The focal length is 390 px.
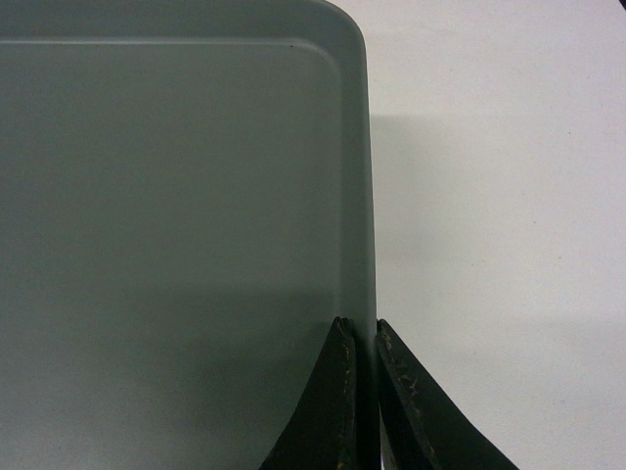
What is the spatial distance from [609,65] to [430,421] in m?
0.324

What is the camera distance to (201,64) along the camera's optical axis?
15.6 centimetres

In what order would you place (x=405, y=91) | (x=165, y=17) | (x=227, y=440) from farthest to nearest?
(x=405, y=91), (x=165, y=17), (x=227, y=440)

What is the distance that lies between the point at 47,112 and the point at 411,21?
0.261m

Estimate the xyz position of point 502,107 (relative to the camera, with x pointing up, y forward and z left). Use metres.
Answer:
(0.089, 0.259, -0.121)

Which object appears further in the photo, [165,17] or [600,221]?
[600,221]

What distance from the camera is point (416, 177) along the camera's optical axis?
233 millimetres

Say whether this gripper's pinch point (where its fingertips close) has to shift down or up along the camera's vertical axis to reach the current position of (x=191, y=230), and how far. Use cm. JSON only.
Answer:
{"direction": "up", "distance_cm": 2.7}

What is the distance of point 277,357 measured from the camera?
0.105 metres

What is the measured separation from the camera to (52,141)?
14.0 centimetres

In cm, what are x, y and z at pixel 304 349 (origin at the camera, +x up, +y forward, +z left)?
(-2.9, 10.6, 0.4)

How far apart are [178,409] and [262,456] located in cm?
2.4

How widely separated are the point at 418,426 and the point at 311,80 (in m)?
0.130

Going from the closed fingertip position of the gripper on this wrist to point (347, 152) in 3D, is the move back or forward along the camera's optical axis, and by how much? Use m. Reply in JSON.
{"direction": "forward", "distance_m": 0.030}

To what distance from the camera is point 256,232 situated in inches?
4.87

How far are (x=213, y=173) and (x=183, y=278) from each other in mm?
38

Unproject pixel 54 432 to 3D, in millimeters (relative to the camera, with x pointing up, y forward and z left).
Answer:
(-46, 95, 64)

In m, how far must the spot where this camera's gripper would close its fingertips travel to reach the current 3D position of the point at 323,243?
0.031

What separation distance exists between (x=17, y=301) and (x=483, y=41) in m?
0.322

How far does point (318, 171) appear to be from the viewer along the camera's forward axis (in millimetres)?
134

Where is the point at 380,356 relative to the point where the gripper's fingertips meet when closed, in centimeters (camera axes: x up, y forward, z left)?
(-0.1, -1.8, -0.4)

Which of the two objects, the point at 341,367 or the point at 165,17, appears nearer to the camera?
the point at 341,367

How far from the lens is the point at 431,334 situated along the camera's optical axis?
187 mm

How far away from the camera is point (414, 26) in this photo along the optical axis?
0.978 ft

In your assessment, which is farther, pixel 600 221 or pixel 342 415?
pixel 600 221

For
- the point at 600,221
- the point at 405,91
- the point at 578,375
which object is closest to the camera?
the point at 578,375

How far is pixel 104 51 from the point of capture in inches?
6.23
